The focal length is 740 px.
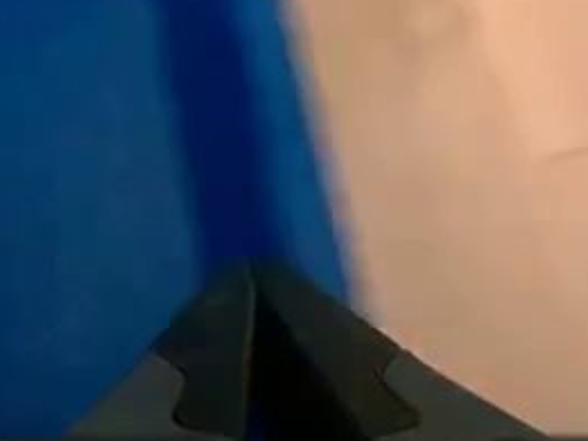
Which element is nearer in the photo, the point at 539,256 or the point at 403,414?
the point at 403,414

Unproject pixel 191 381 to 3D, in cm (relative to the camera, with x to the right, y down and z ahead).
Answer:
(-1.0, 1.5, 6.8)

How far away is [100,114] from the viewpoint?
0.136 m

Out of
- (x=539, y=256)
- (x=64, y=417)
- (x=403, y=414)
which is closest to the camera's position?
(x=403, y=414)

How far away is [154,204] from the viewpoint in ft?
0.437

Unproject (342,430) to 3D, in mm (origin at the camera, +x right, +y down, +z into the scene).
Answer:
(4, 18, 66)

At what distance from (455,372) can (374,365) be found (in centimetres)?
6.9

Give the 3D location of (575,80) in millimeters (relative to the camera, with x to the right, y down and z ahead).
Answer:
(57, -29, 160)

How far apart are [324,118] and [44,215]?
59 millimetres

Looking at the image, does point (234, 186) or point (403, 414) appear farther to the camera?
point (234, 186)

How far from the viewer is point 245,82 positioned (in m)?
0.131

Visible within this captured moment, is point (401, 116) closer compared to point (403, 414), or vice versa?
point (403, 414)

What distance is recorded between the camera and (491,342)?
0.462 ft

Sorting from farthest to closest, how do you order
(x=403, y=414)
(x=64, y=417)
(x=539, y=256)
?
1. (x=539, y=256)
2. (x=64, y=417)
3. (x=403, y=414)

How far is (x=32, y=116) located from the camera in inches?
5.30

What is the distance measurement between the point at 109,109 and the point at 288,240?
0.045 metres

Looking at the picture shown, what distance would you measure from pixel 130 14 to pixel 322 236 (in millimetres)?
62

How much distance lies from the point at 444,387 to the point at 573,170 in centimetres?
9.6

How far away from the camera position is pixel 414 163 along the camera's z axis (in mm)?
149

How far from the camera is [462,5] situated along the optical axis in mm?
163

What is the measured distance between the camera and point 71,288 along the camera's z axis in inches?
5.00

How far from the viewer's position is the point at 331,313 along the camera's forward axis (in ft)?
0.283

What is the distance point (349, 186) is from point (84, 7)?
2.54 inches
